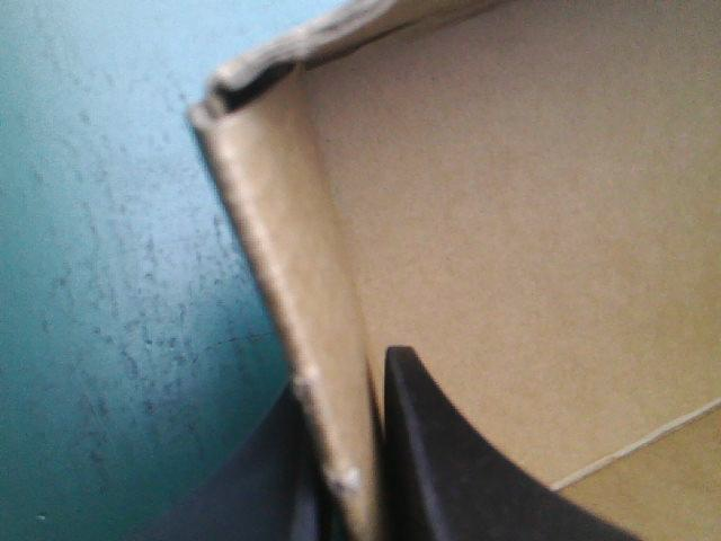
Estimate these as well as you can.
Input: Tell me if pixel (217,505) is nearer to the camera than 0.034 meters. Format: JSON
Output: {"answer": false}
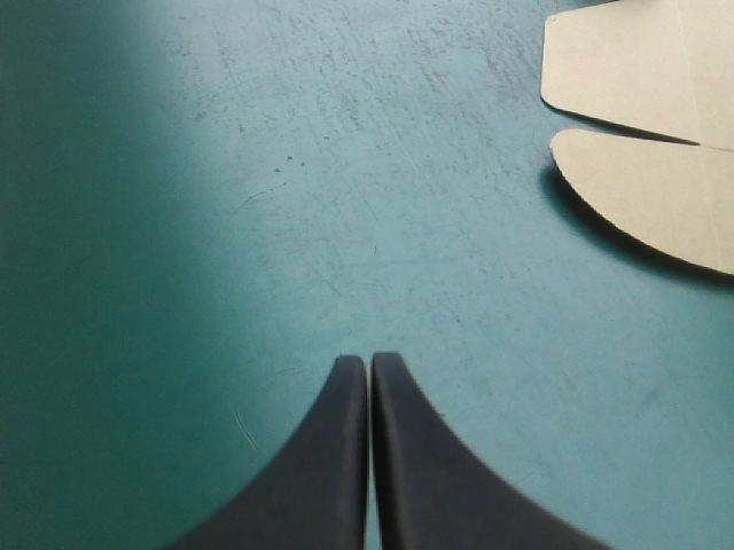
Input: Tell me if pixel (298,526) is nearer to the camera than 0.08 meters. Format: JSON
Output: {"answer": true}
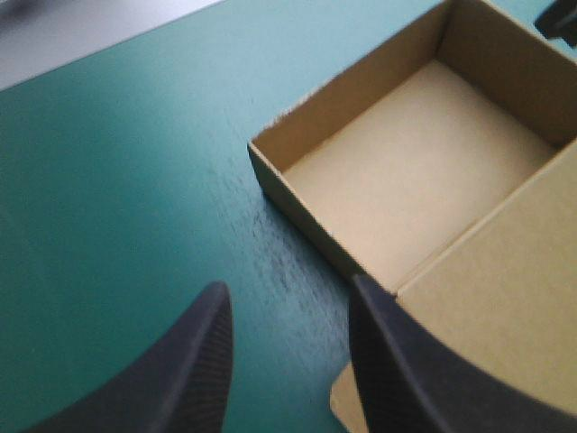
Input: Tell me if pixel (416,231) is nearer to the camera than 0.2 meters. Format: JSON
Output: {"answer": false}
